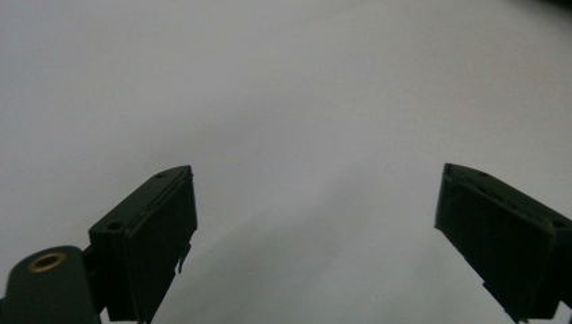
**At what distance from the camera does the point at (513, 213) appear?**
Roughly 6.7 centimetres.

**How far back from the lens is the point at (468, 204)?**
Roughly 8.0 centimetres.

**Camera-to-point at (332, 30) range?**
Roughly 22.6 centimetres.

**Which is more close to camera, the point at (196, 263) or the point at (250, 158)?**
The point at (196, 263).

